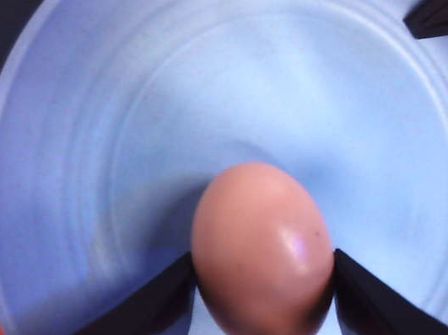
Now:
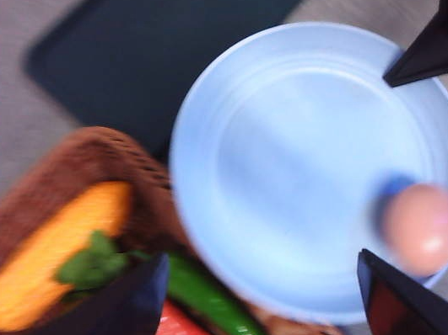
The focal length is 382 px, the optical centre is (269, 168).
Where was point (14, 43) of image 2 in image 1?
out of view
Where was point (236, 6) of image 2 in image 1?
out of view
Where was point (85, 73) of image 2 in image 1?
out of view
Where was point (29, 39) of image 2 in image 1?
out of view
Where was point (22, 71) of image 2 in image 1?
out of view
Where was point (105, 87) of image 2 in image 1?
out of view
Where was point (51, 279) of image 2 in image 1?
out of view
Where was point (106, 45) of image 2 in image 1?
out of view
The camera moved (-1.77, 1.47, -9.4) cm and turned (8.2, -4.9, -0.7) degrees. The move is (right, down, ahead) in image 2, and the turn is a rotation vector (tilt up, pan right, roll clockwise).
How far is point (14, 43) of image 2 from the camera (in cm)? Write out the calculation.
Same point in image 1: out of view, so can't triangulate
Depth: about 38.0 cm
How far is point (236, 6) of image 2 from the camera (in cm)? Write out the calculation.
Same point in image 1: out of view, so can't triangulate
Depth: about 37.9 cm
